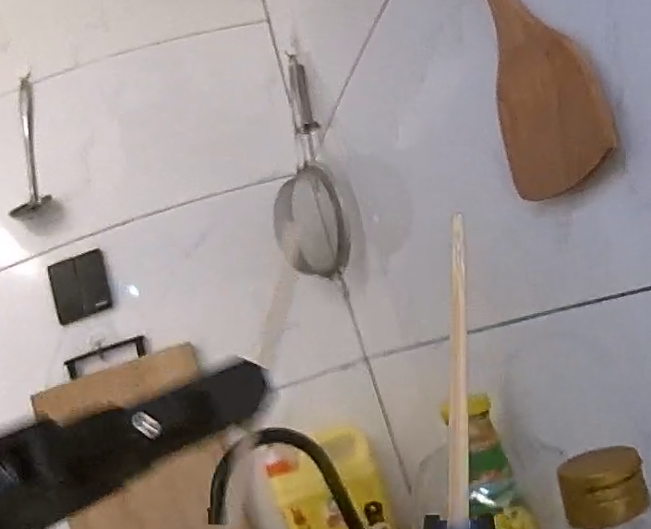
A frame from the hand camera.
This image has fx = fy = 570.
Camera distance of the surface at x=608, y=349?
(a) 11.6 in
(b) 5.3 in
=> a
Camera distance of the surface at x=495, y=505?
(a) 14.7 in
(b) 25.3 in
=> a
Camera distance of the surface at x=527, y=253?
(a) 6.4 in
(b) 14.0 in
(c) 30.5 in
=> b
Camera distance of the surface at x=435, y=208?
(a) 40.1 in
(b) 86.0 in
(c) 18.7 in
=> c
Camera distance of the surface at x=483, y=415?
(a) 29.7 in
(b) 55.9 in
(c) 8.3 in
(d) 15.7 in
=> d
Camera distance of the surface at x=464, y=114?
(a) 15.4 in
(b) 23.7 in
=> a
Looking at this photo, what's the depth of the surface at x=477, y=8?
(a) 54.2 in
(b) 21.4 in
(c) 13.4 in
(d) 34.0 in
=> c
